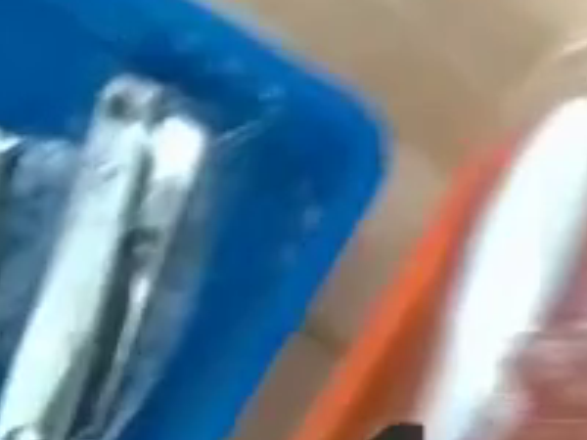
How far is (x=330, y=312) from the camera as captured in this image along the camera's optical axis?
0.642 feet

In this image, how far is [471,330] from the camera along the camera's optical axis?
14.0cm

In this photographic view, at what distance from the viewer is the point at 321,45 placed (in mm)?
189

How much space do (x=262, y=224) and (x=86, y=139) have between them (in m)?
0.036

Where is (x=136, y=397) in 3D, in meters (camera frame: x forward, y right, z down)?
(0.192, -0.030, 0.035)

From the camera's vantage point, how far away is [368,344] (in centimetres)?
13.8

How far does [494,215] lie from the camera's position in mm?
136

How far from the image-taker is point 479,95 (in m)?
0.187

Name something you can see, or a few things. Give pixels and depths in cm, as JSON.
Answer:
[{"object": "orange tray", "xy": [359, 403], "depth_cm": 14.0}]

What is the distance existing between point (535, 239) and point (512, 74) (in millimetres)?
58

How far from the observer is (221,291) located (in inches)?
7.45

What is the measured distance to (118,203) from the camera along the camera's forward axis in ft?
0.603

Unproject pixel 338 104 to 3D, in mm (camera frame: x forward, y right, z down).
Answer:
(133, 7, -16)

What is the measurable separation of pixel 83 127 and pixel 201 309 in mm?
41

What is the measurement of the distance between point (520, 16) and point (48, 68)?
3.53 inches
